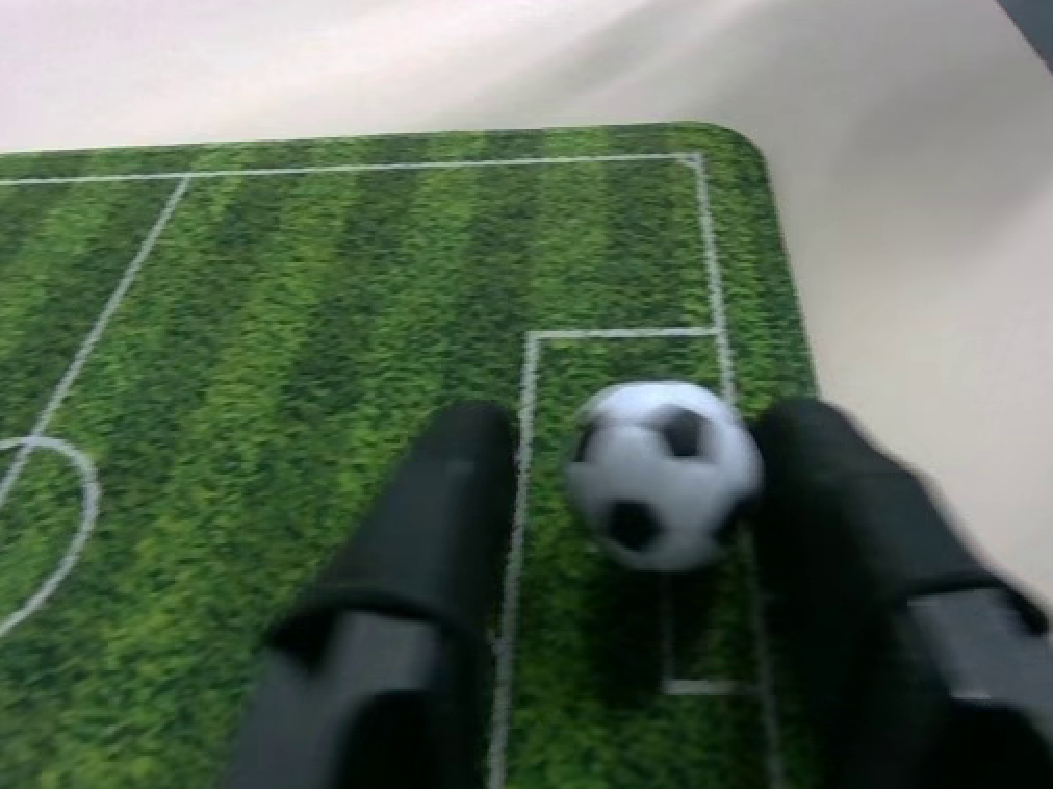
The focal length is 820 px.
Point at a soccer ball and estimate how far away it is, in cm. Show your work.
Location: (664, 469)
Edges: (567, 476), (760, 476)
Size in the image = 760 - 567 = 193 px
Physical size ≈ 2.4 cm
Depth = focal length · physical size / size in the image = 820 · 2.4 / 193 = 10.2 cm
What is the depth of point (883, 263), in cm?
15.0
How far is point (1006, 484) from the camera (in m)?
0.120
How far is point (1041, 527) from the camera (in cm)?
11.5
